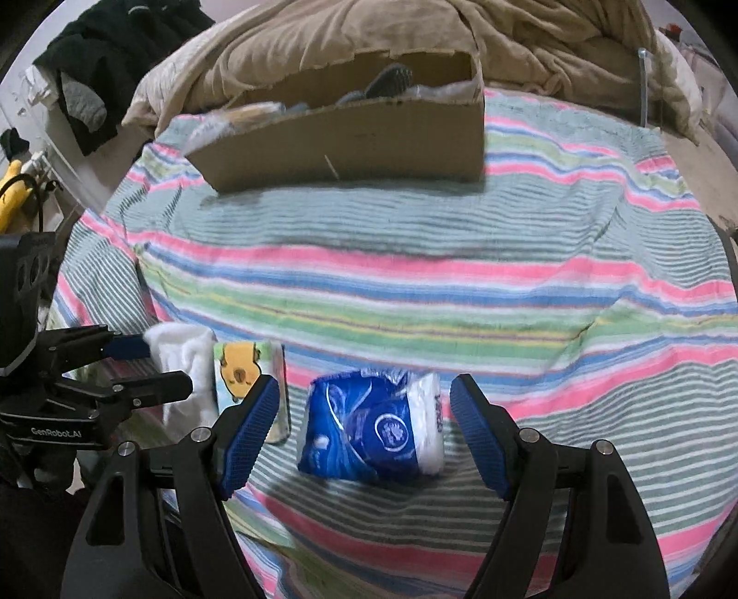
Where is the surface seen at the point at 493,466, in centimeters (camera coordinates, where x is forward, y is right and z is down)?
(6.8, 3.8, 4.9)

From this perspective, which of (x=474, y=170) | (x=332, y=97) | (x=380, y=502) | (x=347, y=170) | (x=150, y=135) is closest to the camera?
(x=380, y=502)

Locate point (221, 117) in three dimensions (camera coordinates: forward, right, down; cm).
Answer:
(16.9, -11.4, -14.7)

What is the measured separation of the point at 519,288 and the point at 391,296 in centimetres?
7.6

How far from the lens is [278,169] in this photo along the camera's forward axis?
209mm

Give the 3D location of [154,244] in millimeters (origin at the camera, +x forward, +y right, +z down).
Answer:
(255, -240, -65)

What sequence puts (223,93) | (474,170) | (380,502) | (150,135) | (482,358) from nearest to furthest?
(380,502) → (482,358) → (474,170) → (223,93) → (150,135)

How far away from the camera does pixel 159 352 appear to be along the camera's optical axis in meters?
0.162

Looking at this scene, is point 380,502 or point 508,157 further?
point 508,157

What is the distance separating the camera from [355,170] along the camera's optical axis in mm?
196

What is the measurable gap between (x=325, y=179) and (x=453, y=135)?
10.5 centimetres

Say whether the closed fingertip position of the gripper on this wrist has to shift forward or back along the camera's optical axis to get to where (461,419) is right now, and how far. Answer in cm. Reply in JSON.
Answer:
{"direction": "back", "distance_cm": 2.9}

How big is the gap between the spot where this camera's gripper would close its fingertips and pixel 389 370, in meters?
0.017

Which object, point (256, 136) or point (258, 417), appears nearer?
point (258, 417)

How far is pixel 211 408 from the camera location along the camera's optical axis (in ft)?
0.531

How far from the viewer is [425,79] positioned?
0.201 m

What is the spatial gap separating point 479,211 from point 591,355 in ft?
0.365

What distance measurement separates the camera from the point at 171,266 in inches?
9.39

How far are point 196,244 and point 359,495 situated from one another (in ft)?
0.802

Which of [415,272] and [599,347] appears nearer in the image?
[599,347]

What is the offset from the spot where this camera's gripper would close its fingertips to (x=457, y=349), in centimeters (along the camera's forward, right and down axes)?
(1.7, 4.8, -1.1)

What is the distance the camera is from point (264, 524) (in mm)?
130

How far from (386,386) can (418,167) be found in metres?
0.145

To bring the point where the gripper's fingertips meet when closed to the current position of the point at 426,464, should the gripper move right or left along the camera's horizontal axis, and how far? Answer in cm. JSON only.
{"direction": "right", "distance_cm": 2.6}

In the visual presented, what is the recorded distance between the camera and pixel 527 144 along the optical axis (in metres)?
0.184

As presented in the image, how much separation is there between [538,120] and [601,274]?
197 millimetres

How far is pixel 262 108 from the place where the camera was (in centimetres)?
20.0
